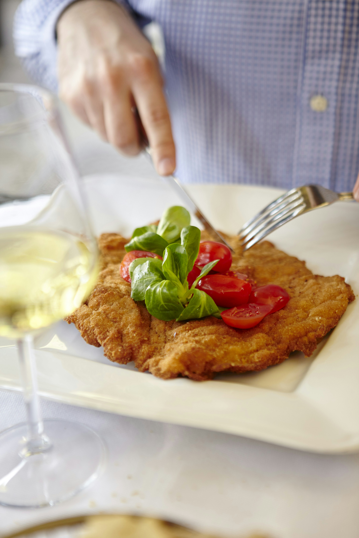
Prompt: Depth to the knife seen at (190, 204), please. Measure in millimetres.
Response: Approx. 694 mm.

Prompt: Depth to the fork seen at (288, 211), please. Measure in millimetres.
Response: Approx. 639 mm.

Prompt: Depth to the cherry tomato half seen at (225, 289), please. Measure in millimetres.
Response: Approx. 528 mm.

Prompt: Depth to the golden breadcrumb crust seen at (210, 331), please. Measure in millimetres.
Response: Approx. 509 mm.

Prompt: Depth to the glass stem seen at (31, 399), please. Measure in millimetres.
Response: Approx. 435 mm.

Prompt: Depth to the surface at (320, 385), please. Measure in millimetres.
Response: Approx. 467 mm.

